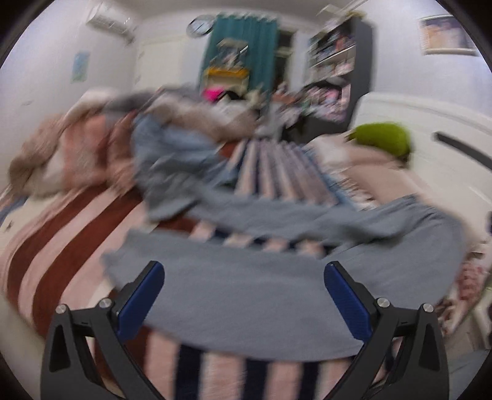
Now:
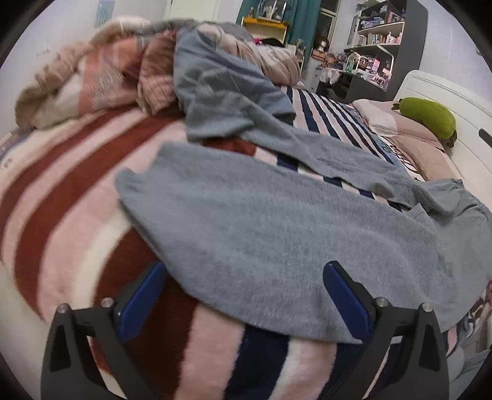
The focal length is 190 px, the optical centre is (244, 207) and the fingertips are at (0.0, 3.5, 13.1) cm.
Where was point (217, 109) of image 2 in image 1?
[167, 193]
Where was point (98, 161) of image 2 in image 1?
[86, 239]
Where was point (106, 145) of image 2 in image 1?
[89, 225]
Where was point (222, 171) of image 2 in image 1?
[167, 249]
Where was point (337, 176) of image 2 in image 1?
[265, 234]
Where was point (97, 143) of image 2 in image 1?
[83, 224]
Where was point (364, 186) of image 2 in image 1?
[294, 237]
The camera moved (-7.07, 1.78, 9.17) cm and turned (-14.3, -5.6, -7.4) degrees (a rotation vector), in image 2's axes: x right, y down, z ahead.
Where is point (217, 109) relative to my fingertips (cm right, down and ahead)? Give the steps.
In image 1: (167, 193)
Lens distortion: too large to triangulate
Estimated depth ≈ 27.5 cm
Right of the camera ≈ -4.2 cm
Down from the camera ≈ -15.9 cm
Offset = (right, down, depth) - fingertips = (-4.2, -15.9, 27.5) - (0.0, 3.5, 13.1) = (-4.2, -19.4, 14.4) cm
Would the fingertips close on that exact spot? no
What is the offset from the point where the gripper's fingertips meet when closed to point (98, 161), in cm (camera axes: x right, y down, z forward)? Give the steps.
In image 1: (86, 239)
Lens distortion: too large to triangulate
Estimated depth ≈ 18.3 cm
Right of the camera ≈ -18.5 cm
Down from the camera ≈ -5.8 cm
Offset = (right, down, depth) - fingertips = (-18.5, -5.8, 18.3) - (0.0, 3.5, 13.1) = (-18.5, -9.3, 5.2) cm
Would the fingertips close on that exact spot? no
